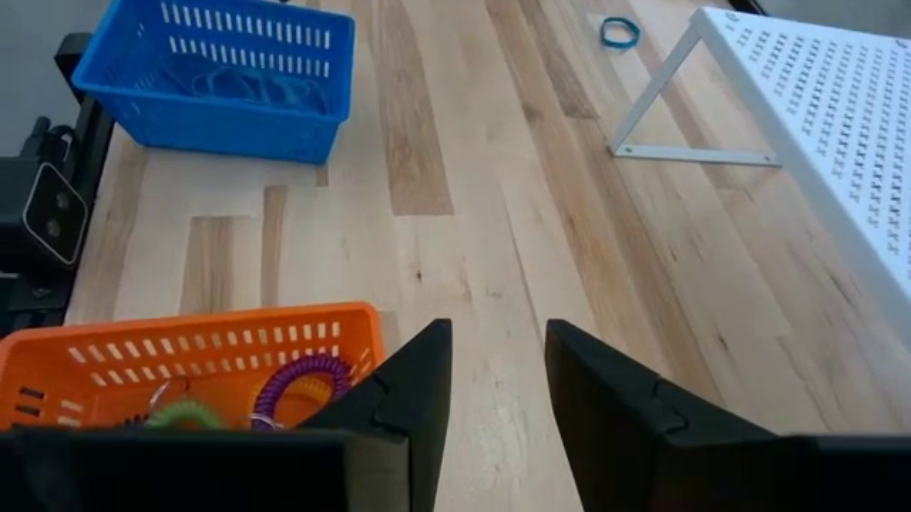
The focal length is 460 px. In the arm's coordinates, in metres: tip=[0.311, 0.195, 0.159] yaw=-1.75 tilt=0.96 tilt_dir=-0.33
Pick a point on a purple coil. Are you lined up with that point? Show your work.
Purple coil: pixel (320, 363)
Where the gripper would land if lowered straight down: (408, 463)
Error right in the image ≈ -0.053 m
Error up in the image ≈ 0.044 m
Image right, in the arm's axes = (cos(yaw), sin(yaw)) = (cos(-1.75), sin(-1.75)) = (-0.178, -0.984)
Image up, in the arm's axes = (-sin(yaw), cos(yaw)) = (0.984, -0.178)
Move = error right × image right + error up × image up = -0.053 × (-0.178, -0.984) + 0.044 × (0.984, -0.178) = (0.053, 0.044) m
New position = tip + move = (0.311, 0.195) + (0.053, 0.044) = (0.364, 0.239) m
Distance to move = √(0.053² + 0.044²) = 0.069 m
Lined up (within 0.02 m)? 0.069 ≥ 0.02, so no
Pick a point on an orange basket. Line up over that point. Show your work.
Orange basket: pixel (83, 371)
Where the gripper would land if lowered straight down: (408, 463)
Error right in the image ≈ -0.158 m
Error up in the image ≈ 0.028 m
Image right, in the arm's axes = (cos(yaw), sin(yaw)) = (cos(-1.75), sin(-1.75)) = (-0.178, -0.984)
Image up, in the arm's axes = (-sin(yaw), cos(yaw)) = (0.984, -0.178)
Move = error right × image right + error up × image up = -0.158 × (-0.178, -0.984) + 0.028 × (0.984, -0.178) = (0.056, 0.150) m
New position = tip + move = (0.311, 0.195) + (0.056, 0.150) = (0.367, 0.345) m
Distance to move = √(0.056² + 0.150²) = 0.160 m
Already lined up (within 0.02 m)? 0.160 ≥ 0.02, so no
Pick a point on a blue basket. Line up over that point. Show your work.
Blue basket: pixel (261, 37)
Where the gripper would land if lowered straight down: (408, 463)
Error right in the image ≈ -0.136 m
Error up in the image ≈ 0.289 m
Image right, in the arm's axes = (cos(yaw), sin(yaw)) = (cos(-1.75), sin(-1.75)) = (-0.178, -0.984)
Image up, in the arm's axes = (-sin(yaw), cos(yaw)) = (0.984, -0.178)
Move = error right × image right + error up × image up = -0.136 × (-0.178, -0.984) + 0.289 × (0.984, -0.178) = (0.309, 0.082) m
New position = tip + move = (0.311, 0.195) + (0.309, 0.082) = (0.620, 0.277) m
Distance to move = √(0.309² + 0.082²) = 0.320 m
Already lined up (within 0.02 m)? 0.320 ≥ 0.02, so no
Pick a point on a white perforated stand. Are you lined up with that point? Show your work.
White perforated stand: pixel (820, 78)
Where the gripper would land if lowered straight down: (408, 463)
Error right in the image ≈ 0.242 m
Error up in the image ≈ 0.222 m
Image right, in the arm's axes = (cos(yaw), sin(yaw)) = (cos(-1.75), sin(-1.75)) = (-0.178, -0.984)
Image up, in the arm's axes = (-sin(yaw), cos(yaw)) = (0.984, -0.178)
Move = error right × image right + error up × image up = 0.242 × (-0.178, -0.984) + 0.222 × (0.984, -0.178) = (0.175, -0.278) m
New position = tip + move = (0.311, 0.195) + (0.175, -0.278) = (0.486, -0.083) m
Distance to move = √(0.175² + (-0.278)²) = 0.328 m
Lined up (within 0.02 m)? 0.328 ≥ 0.02, so no
